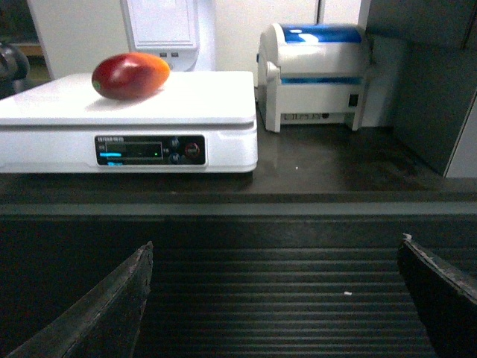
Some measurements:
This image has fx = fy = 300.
Operator: Which is closer to the camera if you compare the label printer @ (314, 66) and the fruit @ (131, 74)?
Options: the label printer | the fruit
Robot: the fruit
Operator: For this image, determine the depth of the scale @ (196, 127).
Options: 55.7 in | 27.7 in | 111.9 in | 13.8 in
Robot: 13.8 in
Operator: Need the fruit @ (131, 74)'s length.
Options: 11.0 in | 2.5 in | 4.1 in | 6.7 in
Robot: 4.1 in
